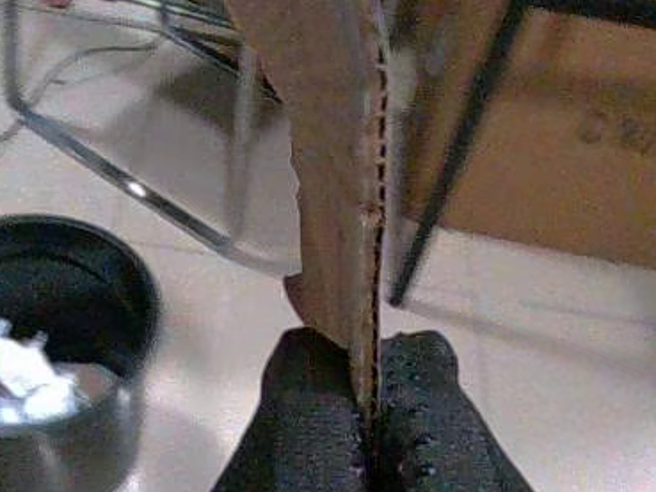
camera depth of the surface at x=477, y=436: 68 mm
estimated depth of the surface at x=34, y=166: 1071 mm
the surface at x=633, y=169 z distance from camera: 1011 mm
